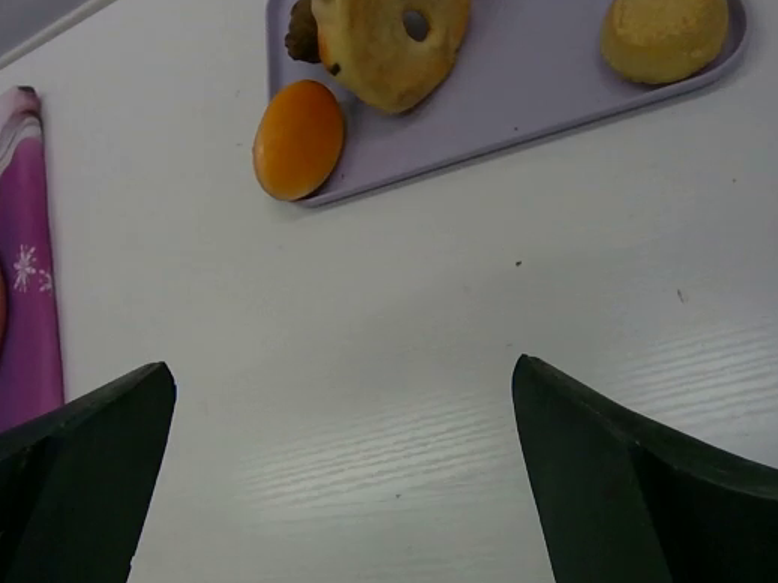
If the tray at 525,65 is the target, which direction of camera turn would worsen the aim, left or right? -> left
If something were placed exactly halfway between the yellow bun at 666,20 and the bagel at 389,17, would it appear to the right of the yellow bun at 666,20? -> no
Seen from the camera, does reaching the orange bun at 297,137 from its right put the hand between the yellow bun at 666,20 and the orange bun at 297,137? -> yes
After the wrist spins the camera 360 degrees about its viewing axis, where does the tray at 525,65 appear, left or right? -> right
